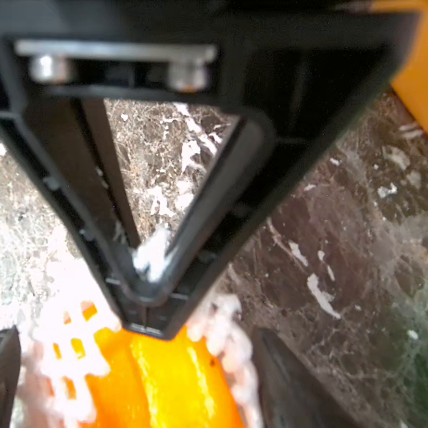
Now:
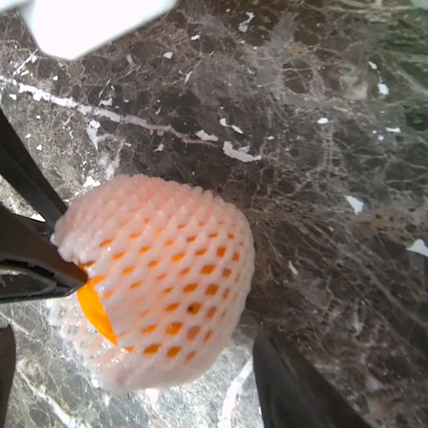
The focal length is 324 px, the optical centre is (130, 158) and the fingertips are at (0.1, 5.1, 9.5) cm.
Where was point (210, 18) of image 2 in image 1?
[357, 159]
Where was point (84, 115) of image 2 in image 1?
[189, 130]
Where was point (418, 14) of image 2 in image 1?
out of view
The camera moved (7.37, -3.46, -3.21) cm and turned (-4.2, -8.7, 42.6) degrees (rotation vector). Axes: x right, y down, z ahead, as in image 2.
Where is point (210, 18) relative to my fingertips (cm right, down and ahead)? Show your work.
Same point in image 1: (357, 159)
Lens distortion: small
With the camera's turn undone = (357, 159) rotated by (4.2, 8.7, -42.6) degrees = (361, -60)
Shift in x = 361 - 210 = 151 px
Pixels from centre = 361 - 130 = 231 px
Depth = (focal length × move right - pixels from centre × move ahead) / shift = (324 × 7.37 - 231 × (-3.21)) / 151 = (2387.88 - (-741.51)) / 151 = 3129.39 / 151 = 20.7 cm
Right of the camera ≈ 5.1 cm
Down from the camera ≈ -8.3 cm
Offset = (right, down, depth) - fingertips = (5.1, -8.3, 20.7) - (0.1, 5.1, 9.5) = (5.0, -13.4, 11.2) cm
Would closing now pinch that exact spot? no
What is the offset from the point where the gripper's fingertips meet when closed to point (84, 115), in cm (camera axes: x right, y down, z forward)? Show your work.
Same point in image 1: (189, 130)
Lens distortion: small
With the camera's turn undone = (189, 130) rotated by (4.2, 8.7, -42.6) degrees = (193, 54)
Shift in x = 193 - 84 = 109 px
Pixels from centre = 193 - 130 = 63 px
Depth = (focal length × move right - pixels from centre × move ahead) / shift = (324 × 7.37 - 63 × (-3.21)) / 109 = (2387.88 - (-202.23)) / 109 = 2590.11 / 109 = 23.8 cm
Right of the camera ≈ -3.4 cm
Down from the camera ≈ -3.0 cm
Offset = (right, down, depth) - fingertips = (-3.4, -3.0, 23.8) - (0.1, 5.1, 9.5) = (-3.5, -8.1, 14.3) cm
Would closing now pinch that exact spot? no
